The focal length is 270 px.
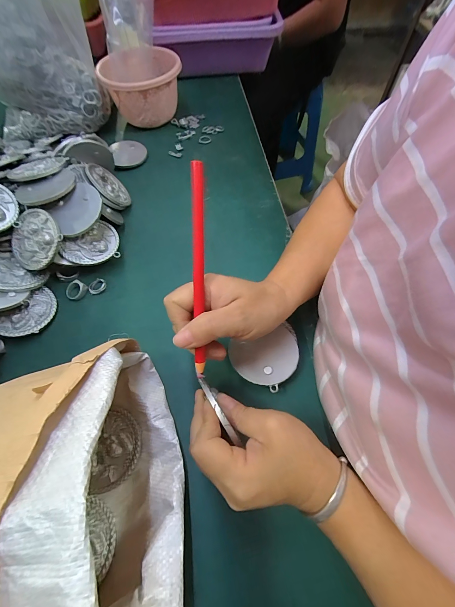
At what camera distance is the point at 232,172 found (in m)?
0.48

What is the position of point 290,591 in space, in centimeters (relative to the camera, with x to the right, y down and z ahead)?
(5.0, 22.9, 21.7)

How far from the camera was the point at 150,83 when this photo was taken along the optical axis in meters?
0.46

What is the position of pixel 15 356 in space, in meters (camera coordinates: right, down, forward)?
(-0.249, 0.062, 0.320)

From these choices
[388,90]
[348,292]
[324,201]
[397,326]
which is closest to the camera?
[397,326]

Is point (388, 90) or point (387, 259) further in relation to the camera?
point (388, 90)

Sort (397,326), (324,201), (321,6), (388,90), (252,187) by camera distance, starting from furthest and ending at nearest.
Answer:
(388,90) → (321,6) → (252,187) → (324,201) → (397,326)

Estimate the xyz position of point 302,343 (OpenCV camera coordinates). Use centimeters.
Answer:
(8.8, 4.7, 31.8)

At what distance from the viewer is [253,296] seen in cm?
22.4

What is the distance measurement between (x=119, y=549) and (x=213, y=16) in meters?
0.81

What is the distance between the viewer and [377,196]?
197mm

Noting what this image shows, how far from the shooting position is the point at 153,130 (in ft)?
1.77

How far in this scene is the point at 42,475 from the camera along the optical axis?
13.5cm

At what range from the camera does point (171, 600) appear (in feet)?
0.59

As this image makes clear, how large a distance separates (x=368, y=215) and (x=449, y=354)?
0.11 meters

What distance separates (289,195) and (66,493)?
1.47 m

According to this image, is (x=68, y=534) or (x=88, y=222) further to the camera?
(x=88, y=222)

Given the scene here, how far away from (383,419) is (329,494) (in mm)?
64

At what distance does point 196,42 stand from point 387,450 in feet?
2.43

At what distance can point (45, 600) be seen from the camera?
0.11 metres

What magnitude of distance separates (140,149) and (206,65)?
27.0 cm

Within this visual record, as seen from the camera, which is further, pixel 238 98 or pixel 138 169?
pixel 238 98

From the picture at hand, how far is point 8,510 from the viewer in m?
0.12
